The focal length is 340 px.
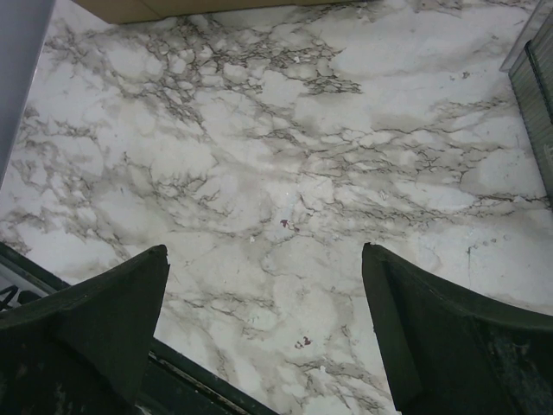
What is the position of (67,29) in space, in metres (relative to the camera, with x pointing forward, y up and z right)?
(0.551, 0.296, -0.348)

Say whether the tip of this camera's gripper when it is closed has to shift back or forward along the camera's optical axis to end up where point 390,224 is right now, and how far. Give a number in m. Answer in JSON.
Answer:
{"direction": "forward", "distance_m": 0.209}

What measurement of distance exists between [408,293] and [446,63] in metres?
0.334

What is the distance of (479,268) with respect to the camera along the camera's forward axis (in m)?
0.326

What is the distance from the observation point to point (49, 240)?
535 millimetres

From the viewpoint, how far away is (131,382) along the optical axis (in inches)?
4.38

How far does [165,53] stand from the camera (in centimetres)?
47.6

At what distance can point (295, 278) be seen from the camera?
0.390 metres

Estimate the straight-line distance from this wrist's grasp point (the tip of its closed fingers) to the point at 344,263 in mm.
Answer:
239

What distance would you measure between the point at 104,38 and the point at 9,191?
1.013 ft

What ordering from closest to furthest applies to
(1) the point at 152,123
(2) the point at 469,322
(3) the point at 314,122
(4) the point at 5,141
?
1. (2) the point at 469,322
2. (3) the point at 314,122
3. (1) the point at 152,123
4. (4) the point at 5,141

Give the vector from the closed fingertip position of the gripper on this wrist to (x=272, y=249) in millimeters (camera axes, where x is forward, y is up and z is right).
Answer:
(253, -27, -2)

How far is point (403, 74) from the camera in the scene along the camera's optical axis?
362 millimetres

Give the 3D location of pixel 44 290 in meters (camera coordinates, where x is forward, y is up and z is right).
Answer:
(0.526, -0.127, -0.369)

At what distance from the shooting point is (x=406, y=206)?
0.353m

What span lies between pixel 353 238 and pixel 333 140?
11.2cm

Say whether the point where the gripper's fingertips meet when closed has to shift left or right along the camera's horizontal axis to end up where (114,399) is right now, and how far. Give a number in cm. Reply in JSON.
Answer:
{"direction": "left", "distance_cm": 4.3}

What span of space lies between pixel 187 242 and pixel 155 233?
54 mm

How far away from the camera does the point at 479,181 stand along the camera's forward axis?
0.330m

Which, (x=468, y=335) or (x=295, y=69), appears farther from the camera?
(x=295, y=69)

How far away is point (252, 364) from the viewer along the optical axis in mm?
402

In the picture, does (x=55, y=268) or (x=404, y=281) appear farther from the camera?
(x=55, y=268)

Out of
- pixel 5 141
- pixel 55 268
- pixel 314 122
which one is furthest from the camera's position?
pixel 5 141

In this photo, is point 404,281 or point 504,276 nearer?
point 404,281

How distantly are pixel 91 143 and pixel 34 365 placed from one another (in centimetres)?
52.5

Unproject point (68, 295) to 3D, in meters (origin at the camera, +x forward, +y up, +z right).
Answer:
(0.091, -0.023, -0.057)

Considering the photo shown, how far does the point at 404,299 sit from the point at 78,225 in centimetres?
53.9
